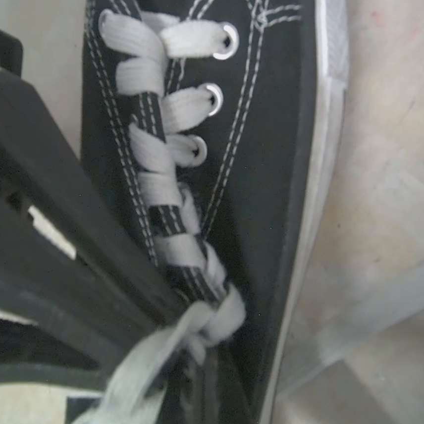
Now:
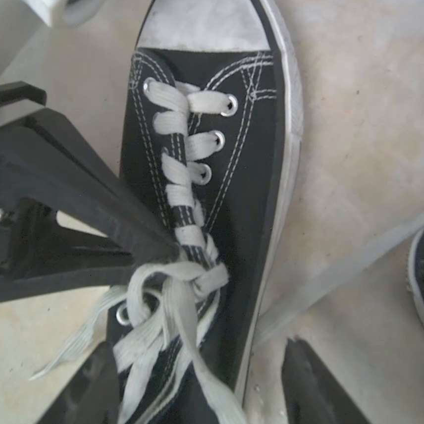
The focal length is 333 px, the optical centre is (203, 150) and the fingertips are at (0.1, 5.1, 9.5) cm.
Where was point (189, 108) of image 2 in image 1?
[165, 52]
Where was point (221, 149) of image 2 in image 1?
[218, 111]
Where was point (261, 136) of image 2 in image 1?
[276, 85]
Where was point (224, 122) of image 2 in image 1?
[220, 69]
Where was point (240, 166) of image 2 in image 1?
[247, 135]
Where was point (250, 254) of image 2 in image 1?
[267, 272]
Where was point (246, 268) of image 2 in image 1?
[262, 292]
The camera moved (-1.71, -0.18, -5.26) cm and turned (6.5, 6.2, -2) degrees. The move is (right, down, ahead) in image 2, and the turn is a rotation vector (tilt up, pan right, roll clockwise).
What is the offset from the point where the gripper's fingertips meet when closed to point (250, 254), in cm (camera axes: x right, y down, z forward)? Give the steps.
Match in image 1: (267, 272)
Lens distortion: small
With the camera's turn undone = (267, 272) rotated by (-6.5, -6.2, 2) degrees = (227, 316)
Parallax in y = 316 − 254 = 62 px
Pixels from centre = 316 − 150 = 166 px
Depth = (focal length × move down − pixels from centre × move ahead) ÷ parallax = (333 × (-0.18) − 166 × (-5.26)) ÷ 62 = (-59.94 − (-873.16)) ÷ 62 = 813.22 ÷ 62 = 13.1 cm
Right of the camera ≈ 1.8 cm
Down from the camera ≈ 3.8 cm
From the fingertips = (right, down, depth) − fingertips = (1.8, 3.8, 13.1) − (0.1, 5.1, 9.5) = (1.7, -1.3, 3.6) cm
If I closed now, would that point be between the fingertips? no
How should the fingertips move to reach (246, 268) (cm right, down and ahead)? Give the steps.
Match in image 1: (262, 292)
Lens distortion: small
With the camera's turn undone = (262, 292) rotated by (-6.5, -6.2, 2) degrees = (222, 338)
Parallax in y = 338 − 268 = 70 px
Pixels from centre = 338 − 150 = 188 px
Depth = (focal length × move down − pixels from centre × move ahead) ÷ parallax = (333 × (-0.18) − 188 × (-5.26)) ÷ 70 = (-59.94 − (-988.88)) ÷ 70 = 928.94 ÷ 70 = 13.3 cm
Right of the camera ≈ 1.7 cm
Down from the camera ≈ 4.4 cm
From the fingertips = (right, down, depth) − fingertips = (1.7, 4.4, 13.3) − (0.1, 5.1, 9.5) = (1.6, -0.7, 3.8) cm
If I closed now, would that point be between the fingertips? no
